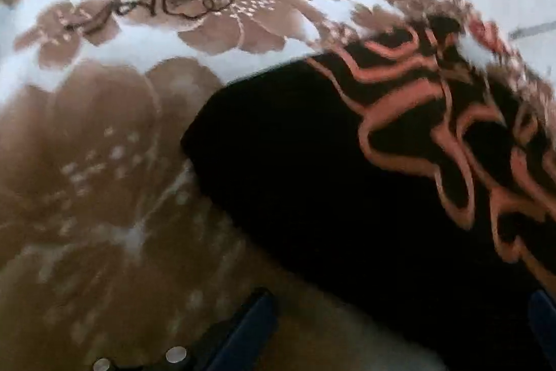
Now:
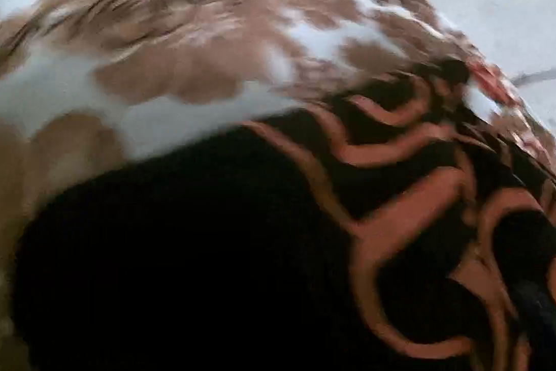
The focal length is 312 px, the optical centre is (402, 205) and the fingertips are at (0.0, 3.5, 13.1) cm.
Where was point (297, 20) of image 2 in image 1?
out of view
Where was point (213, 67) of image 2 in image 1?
[262, 30]
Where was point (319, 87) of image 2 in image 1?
[338, 40]
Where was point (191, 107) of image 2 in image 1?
[254, 55]
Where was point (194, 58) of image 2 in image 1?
[248, 24]
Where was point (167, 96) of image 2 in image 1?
[236, 49]
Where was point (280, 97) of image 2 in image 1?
[314, 48]
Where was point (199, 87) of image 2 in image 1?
[256, 43]
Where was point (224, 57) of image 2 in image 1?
[269, 23]
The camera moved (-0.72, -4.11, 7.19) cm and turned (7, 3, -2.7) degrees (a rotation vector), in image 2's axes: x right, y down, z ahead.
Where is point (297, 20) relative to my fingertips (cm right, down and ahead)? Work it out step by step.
Same point in image 1: out of view, so can't triangulate
Depth ≈ 25.2 cm
Right of the camera ≈ -10.2 cm
Down from the camera ≈ -18.0 cm
From the fingertips = (right, down, depth) − fingertips = (-10.2, -18.0, 25.2) − (0.0, 3.5, 13.1) = (-10.2, -21.5, 12.1) cm
Is that point where the fingertips would close? no
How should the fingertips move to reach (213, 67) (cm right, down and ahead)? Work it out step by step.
Same point in image 1: (262, 30)
Lens distortion: too large to triangulate
Depth ≈ 14.6 cm
Right of the camera ≈ -11.2 cm
Down from the camera ≈ -8.1 cm
From the fingertips = (right, down, depth) − fingertips = (-11.2, -8.1, 14.6) − (0.0, 3.5, 13.1) = (-11.2, -11.6, 1.5) cm
Is that point where the fingertips would close? no
